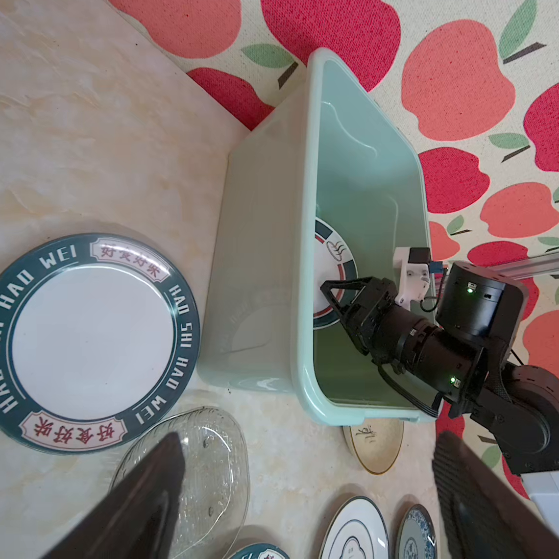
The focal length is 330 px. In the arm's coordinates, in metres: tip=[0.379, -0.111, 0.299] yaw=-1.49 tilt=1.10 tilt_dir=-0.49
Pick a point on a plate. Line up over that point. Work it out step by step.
Plate: pixel (84, 335)
Where the gripper would land: (59, 419)
Offset right in the image: about 0.004 m
Offset up in the image: about 0.065 m
Image right, in the arm's axes = (cos(yaw), sin(yaw)) = (cos(-1.49), sin(-1.49)) = (0.081, -0.997)
Image up, in the arm's axes = (-sin(yaw), cos(yaw)) = (0.997, 0.081)
Move = offset right * image right + offset up * image up = 0.004 * (0.081, -0.997) + 0.065 * (0.997, 0.081) = (0.065, 0.001) m
New position = tip + move = (0.379, -0.111) + (0.065, 0.001) = (0.444, -0.110) m
Length of the move = sqrt(0.065^2 + 0.001^2) = 0.065 m
Already lined up (within 0.02 m)? 0.065 >= 0.02, so no
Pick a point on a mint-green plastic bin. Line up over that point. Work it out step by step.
Mint-green plastic bin: pixel (332, 149)
Where the gripper would land: (59, 419)
Offset right in the image: about 0.233 m
Offset up in the image: about 0.333 m
Image right, in the arm's axes = (cos(yaw), sin(yaw)) = (cos(-1.49), sin(-1.49)) = (0.081, -0.997)
Image up, in the arm's axes = (-sin(yaw), cos(yaw)) = (0.997, 0.081)
Move = offset right * image right + offset up * image up = 0.233 * (0.081, -0.997) + 0.333 * (0.997, 0.081) = (0.351, -0.205) m
New position = tip + move = (0.379, -0.111) + (0.351, -0.205) = (0.730, -0.316) m
Length of the move = sqrt(0.351^2 + (-0.205)^2) = 0.406 m
Already lined up (within 0.02 m)? 0.406 >= 0.02, so no
